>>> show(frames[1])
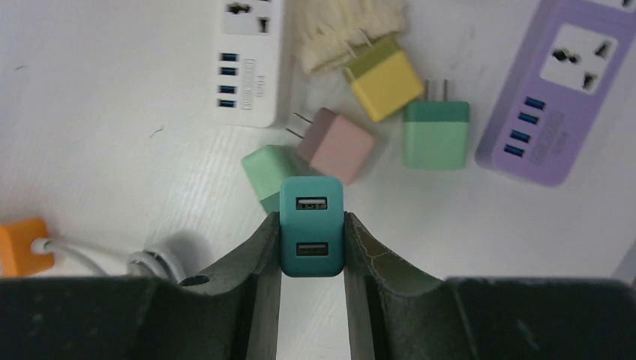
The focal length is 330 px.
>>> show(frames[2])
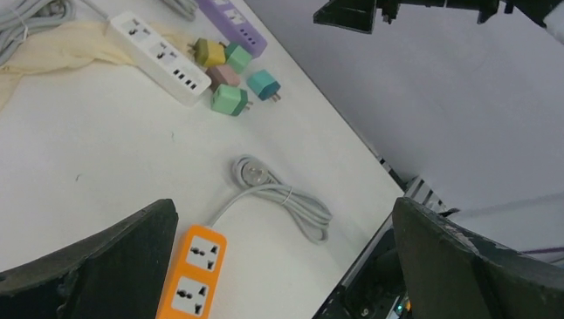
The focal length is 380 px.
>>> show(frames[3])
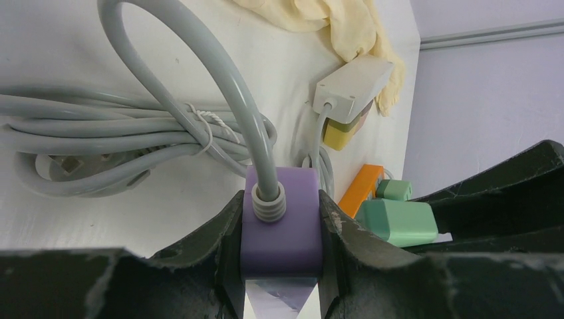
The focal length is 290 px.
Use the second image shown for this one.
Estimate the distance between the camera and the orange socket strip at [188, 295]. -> Looks like 396 millimeters.
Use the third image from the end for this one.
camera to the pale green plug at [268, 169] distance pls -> Roughly 218 millimeters.
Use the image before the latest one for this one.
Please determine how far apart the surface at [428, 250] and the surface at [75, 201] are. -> About 398 millimeters apart.
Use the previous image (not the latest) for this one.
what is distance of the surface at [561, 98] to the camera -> The depth is 626 millimeters.
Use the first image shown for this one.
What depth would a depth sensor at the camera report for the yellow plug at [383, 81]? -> It's about 215 millimeters away.
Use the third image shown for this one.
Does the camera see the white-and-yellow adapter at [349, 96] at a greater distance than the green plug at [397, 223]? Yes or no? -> yes
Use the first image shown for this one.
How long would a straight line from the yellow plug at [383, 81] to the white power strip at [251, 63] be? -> About 90 millimeters, straight-line.
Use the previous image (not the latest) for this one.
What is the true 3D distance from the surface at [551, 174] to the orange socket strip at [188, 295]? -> They're about 671 millimeters apart.
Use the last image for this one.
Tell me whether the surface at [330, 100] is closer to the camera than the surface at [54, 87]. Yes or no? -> no
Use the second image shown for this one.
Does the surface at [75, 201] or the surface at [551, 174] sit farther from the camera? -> The surface at [551, 174] is the farther one.
